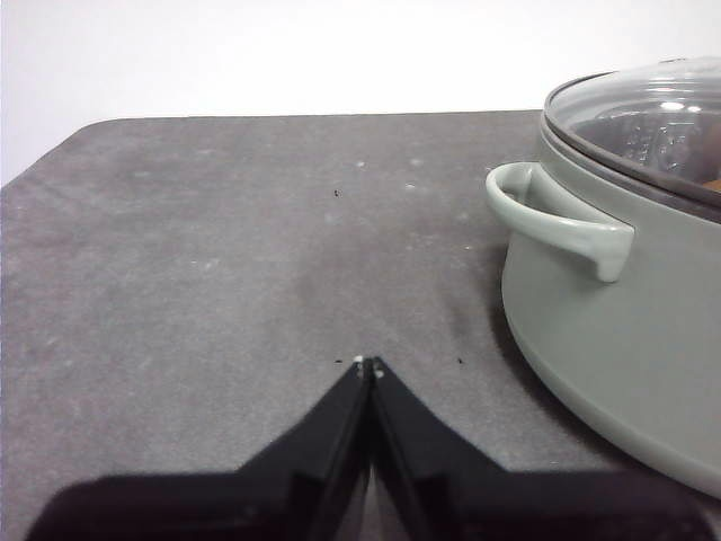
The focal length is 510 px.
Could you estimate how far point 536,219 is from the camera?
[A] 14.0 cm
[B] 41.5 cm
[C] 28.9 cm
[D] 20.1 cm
[D] 20.1 cm

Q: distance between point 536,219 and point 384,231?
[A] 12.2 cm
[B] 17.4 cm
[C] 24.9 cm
[C] 24.9 cm

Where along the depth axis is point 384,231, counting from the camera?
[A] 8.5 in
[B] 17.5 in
[B] 17.5 in

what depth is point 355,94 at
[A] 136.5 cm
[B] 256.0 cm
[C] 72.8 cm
[C] 72.8 cm

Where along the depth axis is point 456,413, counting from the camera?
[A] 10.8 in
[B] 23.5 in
[A] 10.8 in

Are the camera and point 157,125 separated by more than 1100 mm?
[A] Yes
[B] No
[B] No

